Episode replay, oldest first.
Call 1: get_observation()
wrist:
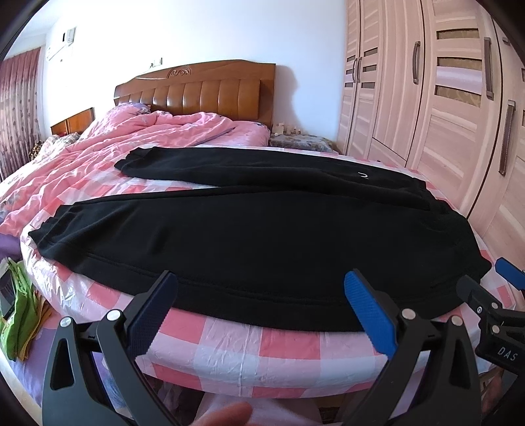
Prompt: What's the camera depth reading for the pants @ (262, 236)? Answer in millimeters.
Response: 276 millimeters

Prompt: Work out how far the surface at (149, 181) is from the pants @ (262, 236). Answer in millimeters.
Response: 312 millimeters

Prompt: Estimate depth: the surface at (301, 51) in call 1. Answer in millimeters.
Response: 1295 millimeters

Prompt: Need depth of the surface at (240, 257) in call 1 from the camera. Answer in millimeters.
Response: 244 millimeters

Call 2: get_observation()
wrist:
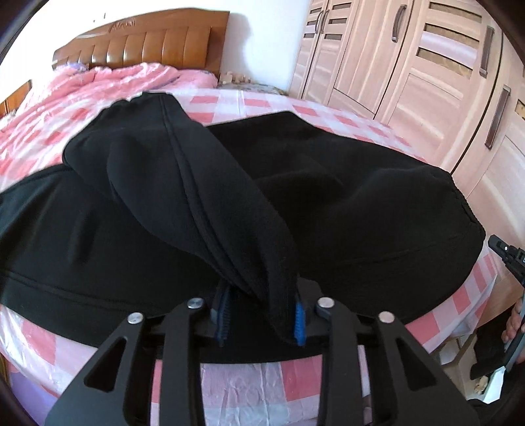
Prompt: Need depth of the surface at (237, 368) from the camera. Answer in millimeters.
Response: 96 millimeters

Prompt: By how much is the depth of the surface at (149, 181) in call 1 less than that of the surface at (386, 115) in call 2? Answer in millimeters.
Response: 170 millimeters

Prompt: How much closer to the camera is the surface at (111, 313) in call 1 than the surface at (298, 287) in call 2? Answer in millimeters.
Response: 33 millimeters

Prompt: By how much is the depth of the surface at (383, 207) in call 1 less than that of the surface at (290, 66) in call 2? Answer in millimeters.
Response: 1031 millimeters

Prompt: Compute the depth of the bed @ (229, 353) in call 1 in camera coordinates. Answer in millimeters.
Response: 150 millimeters

